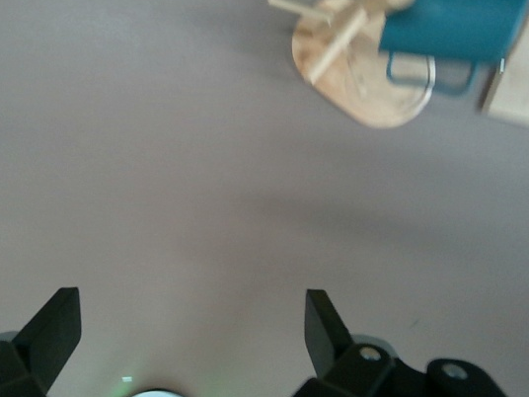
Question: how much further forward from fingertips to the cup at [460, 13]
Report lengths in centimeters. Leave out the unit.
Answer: 16.2

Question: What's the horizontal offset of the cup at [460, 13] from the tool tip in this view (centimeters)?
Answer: right 20.9

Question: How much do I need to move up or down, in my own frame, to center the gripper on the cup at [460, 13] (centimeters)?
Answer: up 17.4

